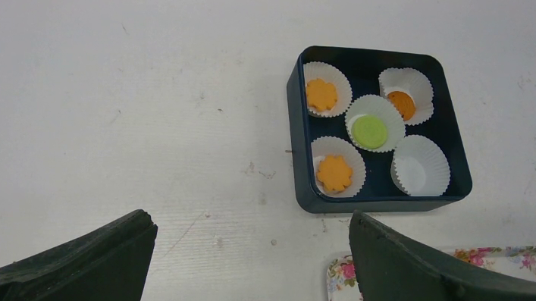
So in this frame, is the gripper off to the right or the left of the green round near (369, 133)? left
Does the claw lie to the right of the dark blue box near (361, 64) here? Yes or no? no
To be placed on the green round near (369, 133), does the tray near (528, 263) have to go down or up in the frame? up
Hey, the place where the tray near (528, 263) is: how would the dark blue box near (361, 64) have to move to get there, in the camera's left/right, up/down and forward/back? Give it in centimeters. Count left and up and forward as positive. [-20.0, -24.8, -1.6]
